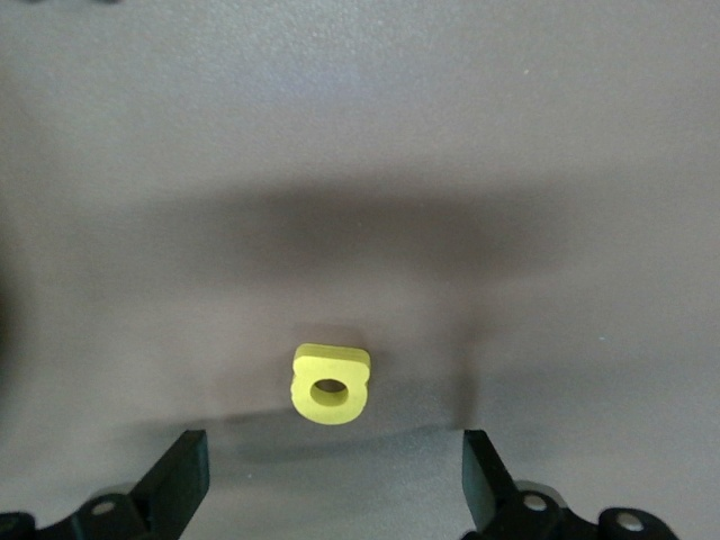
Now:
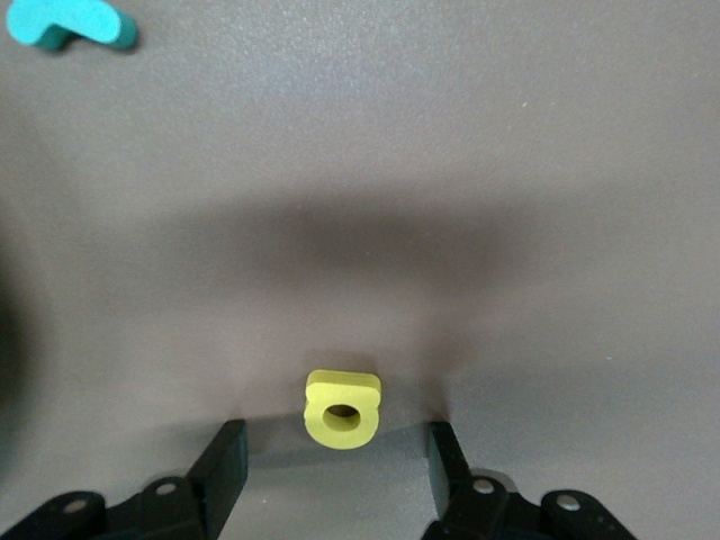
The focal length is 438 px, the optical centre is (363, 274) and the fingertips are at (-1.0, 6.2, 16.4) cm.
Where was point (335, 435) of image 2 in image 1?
[322, 410]
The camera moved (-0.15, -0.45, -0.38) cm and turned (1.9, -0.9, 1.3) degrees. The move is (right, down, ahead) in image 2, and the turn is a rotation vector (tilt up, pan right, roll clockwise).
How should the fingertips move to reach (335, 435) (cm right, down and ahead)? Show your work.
Match in image 1: (322, 410)
Lens distortion: small
Corrected for the turn = (322, 410) rotated by (-1.9, 0.9, -1.3) degrees = (332, 427)
Parallax in y = 427 - 435 = -8 px, too small to triangulate
Depth by eye: about 14.2 cm
Right of the camera = (x - centre x) * depth / focal length = (335 - 363) * 14.2 / 438 = -0.9 cm
Down from the camera = (y - centre y) * depth / focal length = (435 - 274) * 14.2 / 438 = 5.2 cm
From the fingertips = (right, down, depth) - fingertips = (-0.9, 5.2, 14.2) - (-1.0, 6.2, 16.4) = (0.1, -1.0, -2.2) cm
Would closing now pinch that exact spot? maybe
